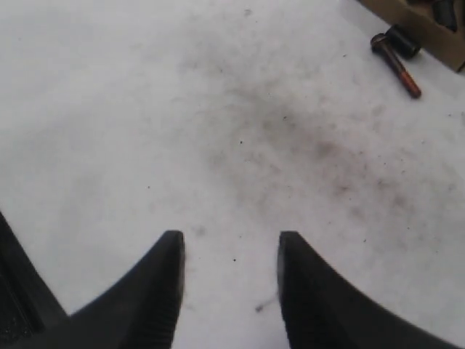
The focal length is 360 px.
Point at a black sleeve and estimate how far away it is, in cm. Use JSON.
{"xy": [401, 40], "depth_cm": 36.1}
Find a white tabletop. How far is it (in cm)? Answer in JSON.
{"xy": [145, 108], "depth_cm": 36.8}
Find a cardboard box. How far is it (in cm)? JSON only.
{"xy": [407, 19], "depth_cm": 36.7}
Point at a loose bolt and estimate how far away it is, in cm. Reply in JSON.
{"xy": [395, 66], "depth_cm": 35.6}
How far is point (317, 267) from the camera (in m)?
0.093
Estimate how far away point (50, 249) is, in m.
0.315
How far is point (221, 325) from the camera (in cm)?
28.1
